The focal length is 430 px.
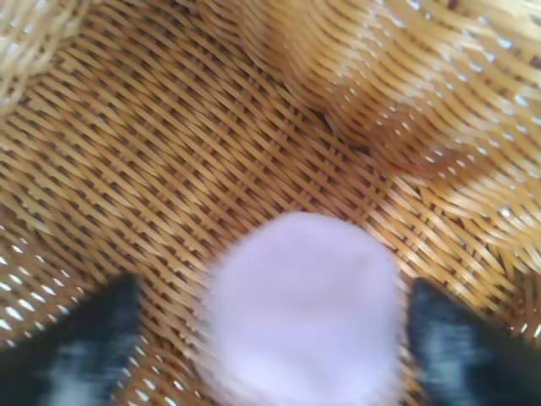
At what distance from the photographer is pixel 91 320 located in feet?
0.34

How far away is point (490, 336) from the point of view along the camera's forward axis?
3.63 inches

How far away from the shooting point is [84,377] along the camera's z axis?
0.335ft

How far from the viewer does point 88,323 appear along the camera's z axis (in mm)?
103

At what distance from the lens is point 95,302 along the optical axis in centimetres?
10.6

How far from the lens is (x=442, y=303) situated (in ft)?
0.37

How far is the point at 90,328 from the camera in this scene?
0.10 meters

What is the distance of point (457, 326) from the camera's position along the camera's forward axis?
10.5 centimetres
